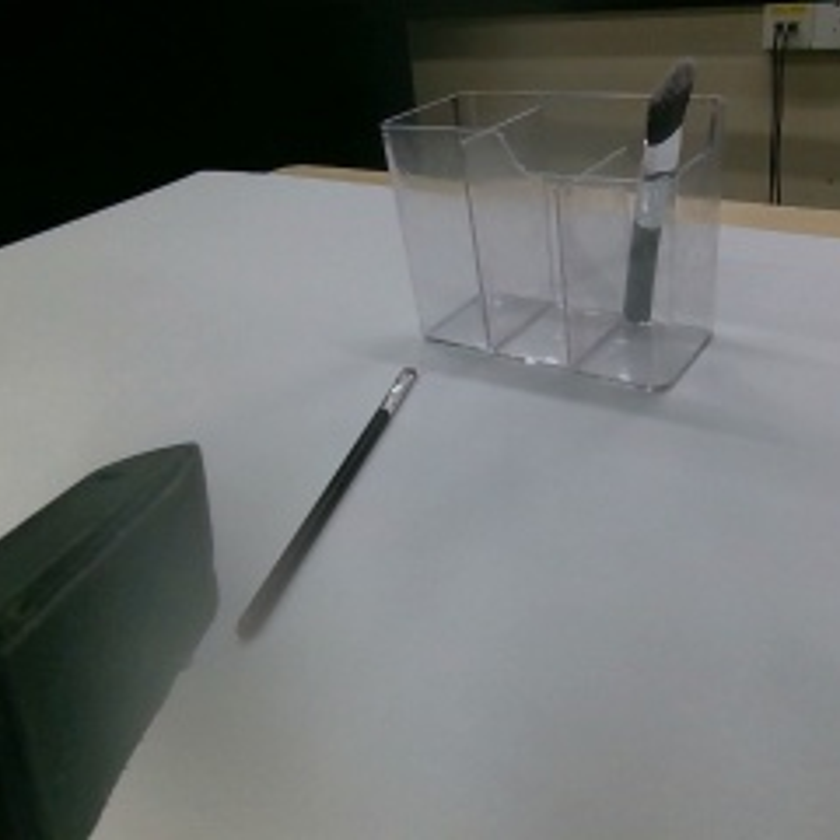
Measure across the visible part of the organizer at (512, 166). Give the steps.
Real size: about 13.1 cm
Edge pixels: (405, 237), (716, 244)
Size in pixels = sqrt((716 - 405)^2 + (244 - 237)^2) = 311 px
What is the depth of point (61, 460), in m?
0.310
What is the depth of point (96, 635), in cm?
6.3
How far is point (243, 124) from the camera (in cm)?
113.6
